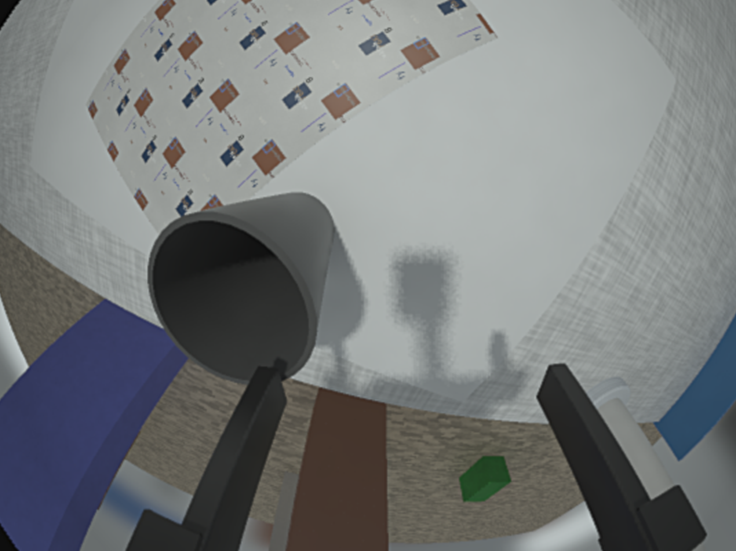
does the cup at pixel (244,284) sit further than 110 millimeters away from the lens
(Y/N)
Y
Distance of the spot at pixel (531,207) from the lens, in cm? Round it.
About 18 centimeters
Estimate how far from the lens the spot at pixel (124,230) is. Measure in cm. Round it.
About 20 centimeters
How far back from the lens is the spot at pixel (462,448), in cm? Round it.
About 165 centimeters
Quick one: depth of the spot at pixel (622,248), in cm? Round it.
About 19 centimeters
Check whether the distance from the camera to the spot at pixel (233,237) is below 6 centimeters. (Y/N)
N
